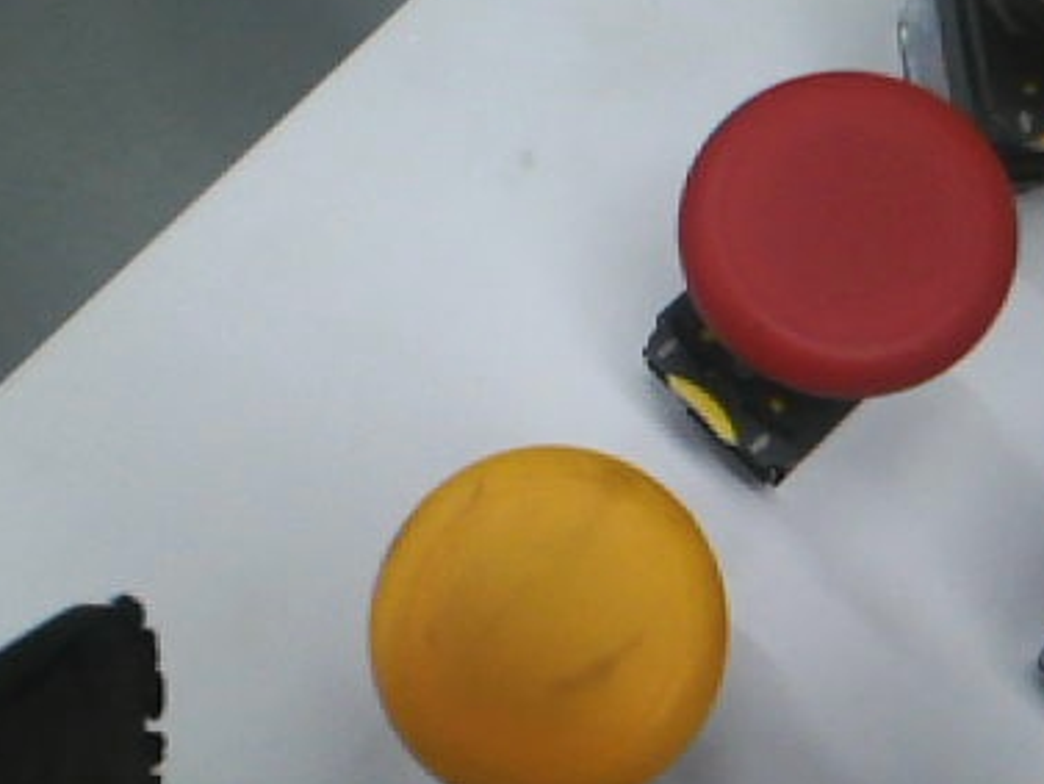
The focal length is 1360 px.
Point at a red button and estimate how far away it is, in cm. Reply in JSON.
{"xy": [848, 214], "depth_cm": 15.2}
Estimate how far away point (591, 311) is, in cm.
22.6
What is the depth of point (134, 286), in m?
0.226
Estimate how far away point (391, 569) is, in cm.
14.6
